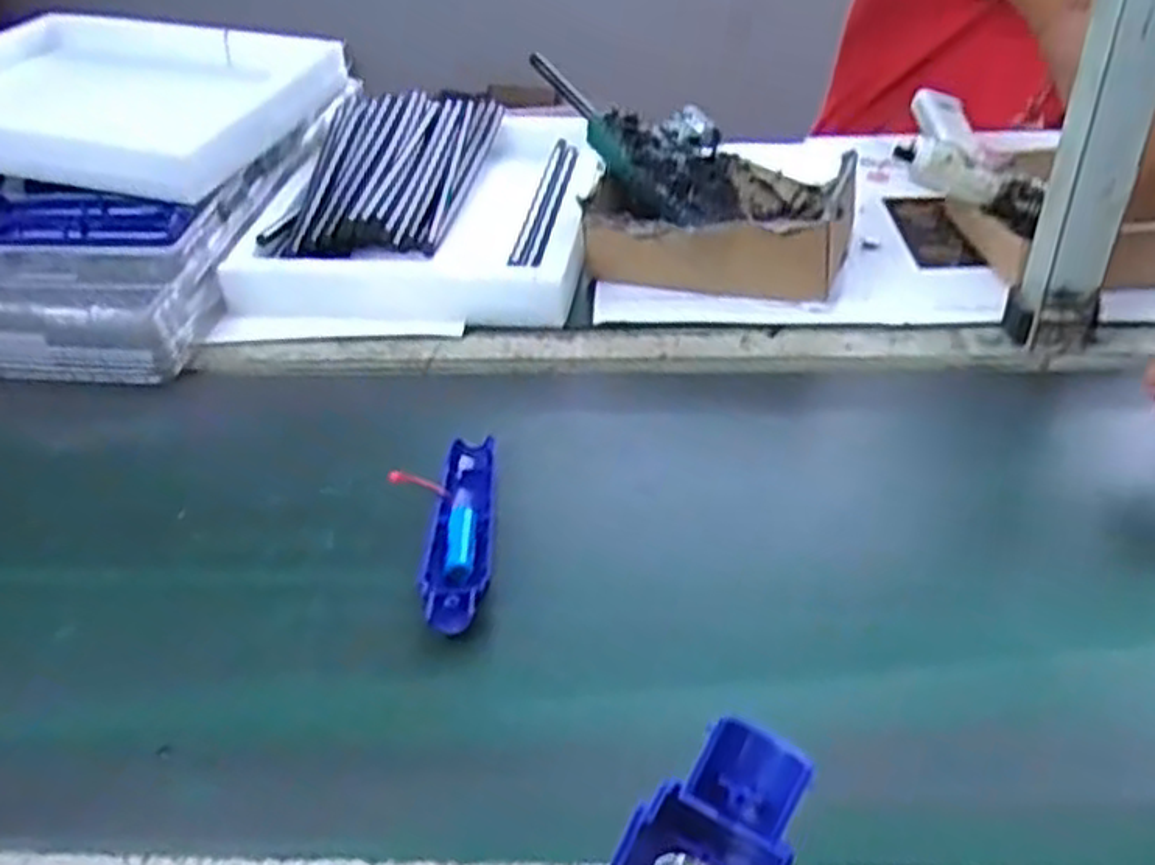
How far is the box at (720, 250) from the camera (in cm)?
86.9
